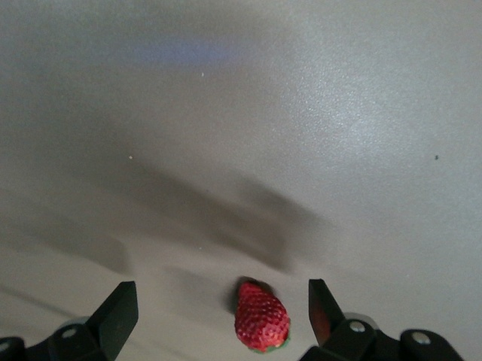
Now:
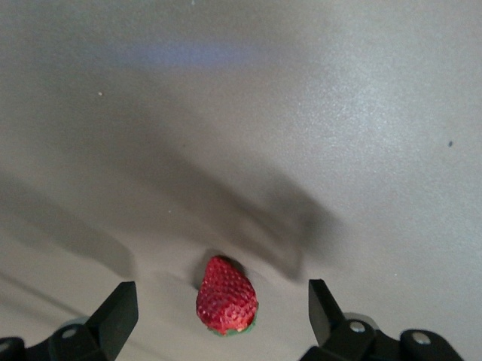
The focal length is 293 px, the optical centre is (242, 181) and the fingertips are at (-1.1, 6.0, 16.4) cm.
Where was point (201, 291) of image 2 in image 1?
[238, 315]
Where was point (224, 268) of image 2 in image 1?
[255, 291]
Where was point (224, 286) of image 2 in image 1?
[259, 308]
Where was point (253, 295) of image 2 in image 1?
[285, 313]
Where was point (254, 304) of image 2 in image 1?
[287, 321]
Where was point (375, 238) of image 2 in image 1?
[372, 240]
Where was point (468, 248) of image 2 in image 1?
[469, 244]
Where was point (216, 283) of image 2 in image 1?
[251, 307]
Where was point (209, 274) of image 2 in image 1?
[242, 298]
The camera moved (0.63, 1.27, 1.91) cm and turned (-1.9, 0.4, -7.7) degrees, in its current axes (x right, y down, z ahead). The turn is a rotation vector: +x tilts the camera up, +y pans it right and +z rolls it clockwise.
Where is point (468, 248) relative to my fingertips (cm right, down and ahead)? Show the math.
Same point in image 1: (469, 244)
Lens distortion: small
Corrected for the turn = (469, 244) rotated by (1.9, -0.4, 7.7) degrees = (454, 263)
Disparity in y = 263 - 248 = 15 px
Pixels from centre = 263 - 181 = 82 px
Depth = (focal length × move down - pixels from centre × move ahead) / disparity = (293 × 1.27 - 82 × 1.91) / 15 = (372.11 - 156.62) / 15 = 215.49 / 15 = 14.4 cm
Right of the camera ≈ 11.3 cm
Down from the camera ≈ 3.3 cm
Offset = (right, down, depth) - fingertips = (11.3, 3.3, 14.4) - (-1.1, 6.0, 16.4) = (12.4, -2.7, -2.0) cm
Would closing now pinch that exact spot? no
